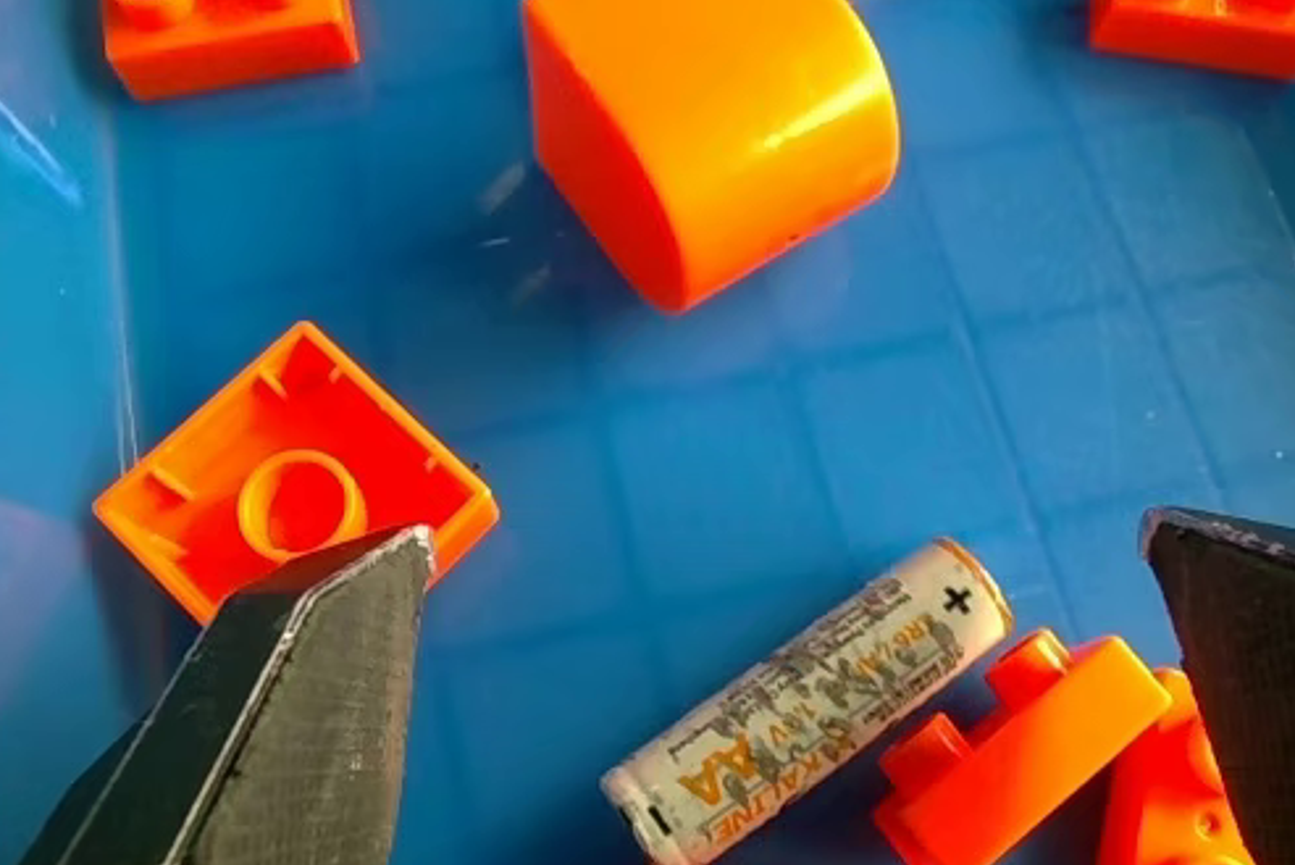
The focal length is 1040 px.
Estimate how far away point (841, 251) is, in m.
0.14
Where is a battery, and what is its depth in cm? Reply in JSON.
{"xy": [886, 648], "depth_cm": 11.2}
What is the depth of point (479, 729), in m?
0.12
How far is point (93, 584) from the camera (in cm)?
11.6
